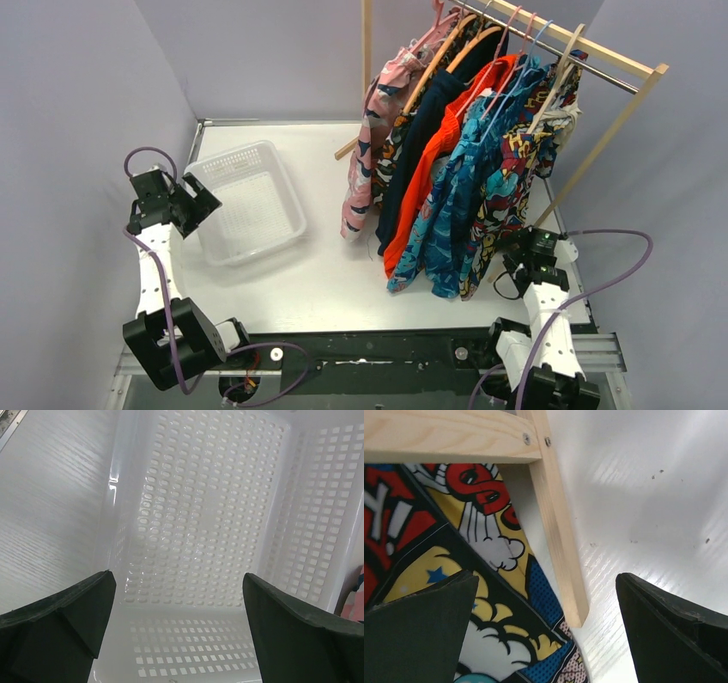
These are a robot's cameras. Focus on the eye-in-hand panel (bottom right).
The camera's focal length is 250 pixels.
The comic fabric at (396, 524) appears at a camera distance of 14.4 cm.
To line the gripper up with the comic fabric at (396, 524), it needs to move 8.8 cm to the left.
